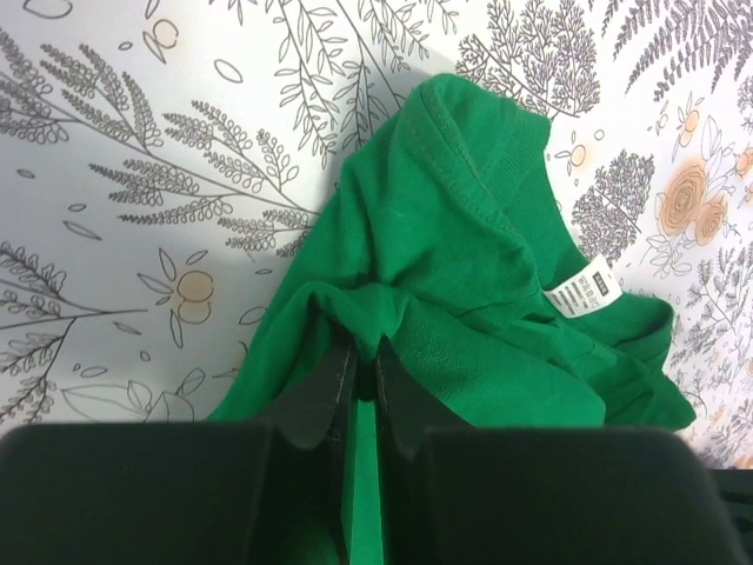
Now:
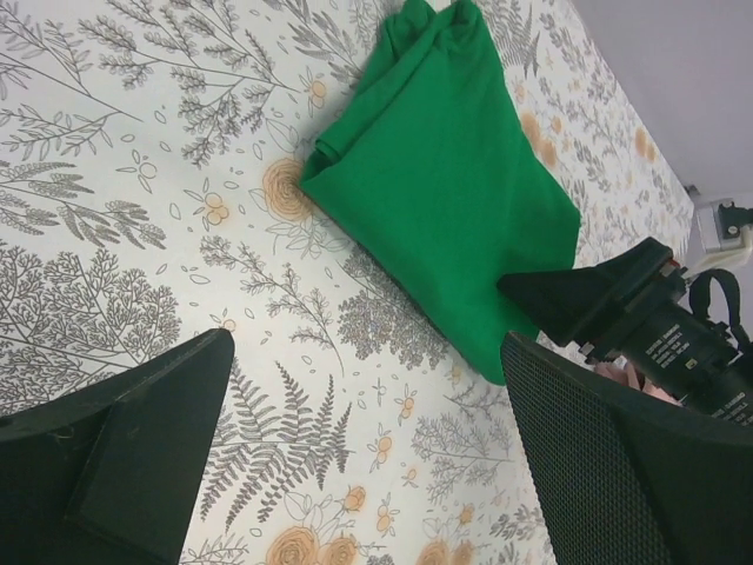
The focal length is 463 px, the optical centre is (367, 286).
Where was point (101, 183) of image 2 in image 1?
out of view
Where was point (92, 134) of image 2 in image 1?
out of view
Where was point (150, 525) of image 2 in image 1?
on the gripper
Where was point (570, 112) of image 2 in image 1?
out of view
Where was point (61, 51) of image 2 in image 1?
out of view
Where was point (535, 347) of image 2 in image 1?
on the gripper
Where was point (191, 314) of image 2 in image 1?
out of view
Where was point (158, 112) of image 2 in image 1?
out of view
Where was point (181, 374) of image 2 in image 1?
on the gripper
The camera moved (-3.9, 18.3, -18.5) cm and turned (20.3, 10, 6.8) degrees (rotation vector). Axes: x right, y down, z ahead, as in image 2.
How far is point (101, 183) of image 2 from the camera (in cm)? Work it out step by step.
Match in image 1: out of view, so can't triangulate
Depth ≈ 22.4 cm
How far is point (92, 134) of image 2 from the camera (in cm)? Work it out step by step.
Match in image 1: out of view, so can't triangulate
Depth ≈ 22.1 cm
